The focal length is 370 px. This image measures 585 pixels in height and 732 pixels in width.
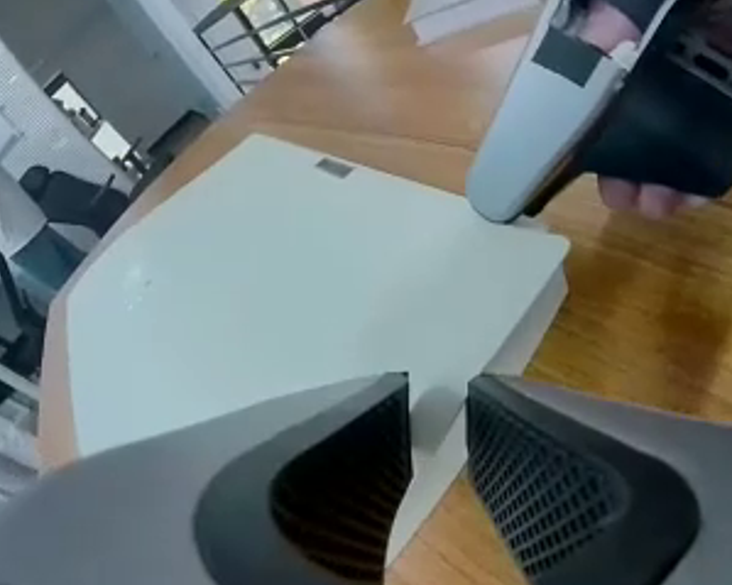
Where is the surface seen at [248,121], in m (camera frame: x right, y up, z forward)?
(-0.204, 0.274, 0.567)

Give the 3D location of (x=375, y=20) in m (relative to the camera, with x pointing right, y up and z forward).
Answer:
(0.000, 0.494, 0.560)

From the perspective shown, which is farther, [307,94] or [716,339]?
[307,94]

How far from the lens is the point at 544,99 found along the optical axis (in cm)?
9.0

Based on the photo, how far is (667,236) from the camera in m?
0.149

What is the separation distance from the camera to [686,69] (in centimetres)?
7.5

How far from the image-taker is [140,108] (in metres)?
4.605

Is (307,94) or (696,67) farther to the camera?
(307,94)

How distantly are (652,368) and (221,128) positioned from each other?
71.5 cm

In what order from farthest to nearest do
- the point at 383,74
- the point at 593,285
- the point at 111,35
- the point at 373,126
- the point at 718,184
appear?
1. the point at 111,35
2. the point at 383,74
3. the point at 373,126
4. the point at 593,285
5. the point at 718,184

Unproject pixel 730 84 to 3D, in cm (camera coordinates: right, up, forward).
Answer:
(12.0, 6.3, 7.1)

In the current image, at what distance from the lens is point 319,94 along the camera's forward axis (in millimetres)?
473

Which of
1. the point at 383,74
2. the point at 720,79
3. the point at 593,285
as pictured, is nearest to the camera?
the point at 720,79

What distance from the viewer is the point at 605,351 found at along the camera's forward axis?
0.150m

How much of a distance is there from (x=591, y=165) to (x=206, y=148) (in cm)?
64.3

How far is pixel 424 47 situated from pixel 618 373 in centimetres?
43.1

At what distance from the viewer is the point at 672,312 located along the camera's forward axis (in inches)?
5.41

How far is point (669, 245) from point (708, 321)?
0.044 m

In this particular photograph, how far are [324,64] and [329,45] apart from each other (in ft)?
0.352

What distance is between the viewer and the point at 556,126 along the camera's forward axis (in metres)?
0.093

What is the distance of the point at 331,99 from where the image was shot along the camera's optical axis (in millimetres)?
443

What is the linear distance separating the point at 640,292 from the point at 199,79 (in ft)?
9.970

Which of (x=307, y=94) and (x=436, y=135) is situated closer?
(x=436, y=135)
